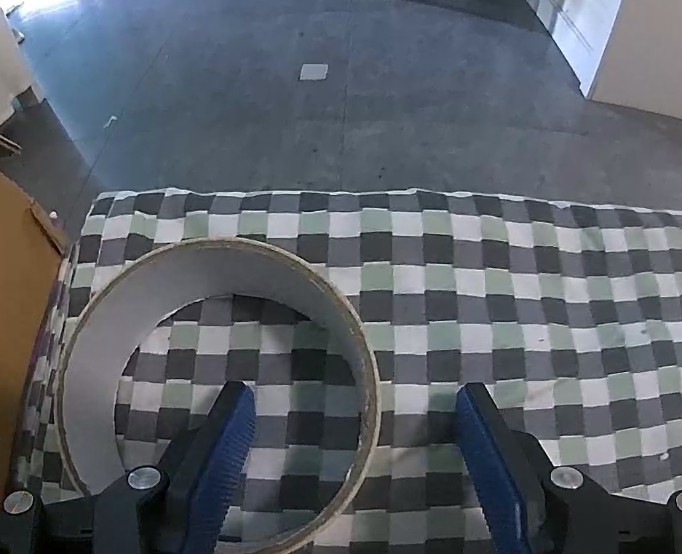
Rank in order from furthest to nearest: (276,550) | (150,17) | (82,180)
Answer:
1. (150,17)
2. (82,180)
3. (276,550)

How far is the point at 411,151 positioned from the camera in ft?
2.96

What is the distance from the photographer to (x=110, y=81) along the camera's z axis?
114.4 centimetres

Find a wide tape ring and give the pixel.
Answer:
(217, 384)

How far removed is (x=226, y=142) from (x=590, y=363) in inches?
36.95

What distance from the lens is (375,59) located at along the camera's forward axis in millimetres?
1101

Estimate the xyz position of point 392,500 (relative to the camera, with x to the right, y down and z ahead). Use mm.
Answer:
(13, 59, 108)

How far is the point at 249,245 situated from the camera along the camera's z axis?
4.67 inches

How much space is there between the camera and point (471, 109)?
979mm

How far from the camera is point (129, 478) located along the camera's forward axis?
73 millimetres

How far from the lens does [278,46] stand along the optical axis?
1.16 meters

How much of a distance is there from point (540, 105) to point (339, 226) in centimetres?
106.7

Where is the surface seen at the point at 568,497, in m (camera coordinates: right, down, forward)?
(0.041, 0.040, 0.066)

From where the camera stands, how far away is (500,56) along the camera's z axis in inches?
43.97

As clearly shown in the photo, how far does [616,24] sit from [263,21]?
1.04 meters

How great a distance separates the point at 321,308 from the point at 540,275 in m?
0.07

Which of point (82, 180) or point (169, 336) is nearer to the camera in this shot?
point (169, 336)

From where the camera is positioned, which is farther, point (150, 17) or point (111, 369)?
point (150, 17)
